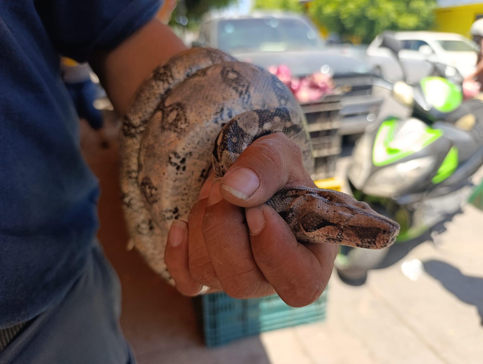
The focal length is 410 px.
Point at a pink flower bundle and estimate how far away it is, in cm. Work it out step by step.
Position in the image: (305, 83)
Endpoints: (268, 70), (332, 92)
Size in the image = √((332 − 268)² + (92 − 70)²) = 68 px
Real size ≈ 23.4 cm
Depth = focal length × real size / size in the image = 410 × 23.4 / 68 = 141.1 cm
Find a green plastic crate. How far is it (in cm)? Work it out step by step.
Position in the image: (251, 315)
Endpoints: (198, 319), (325, 310)
Size in the image = √((325 − 198)² + (319 − 310)²) = 127 px
Real size ≈ 33.9 cm
Depth = focal length × real size / size in the image = 410 × 33.9 / 127 = 109.4 cm
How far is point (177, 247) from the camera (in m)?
0.56
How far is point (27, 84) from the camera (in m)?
0.59
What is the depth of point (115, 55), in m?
0.69
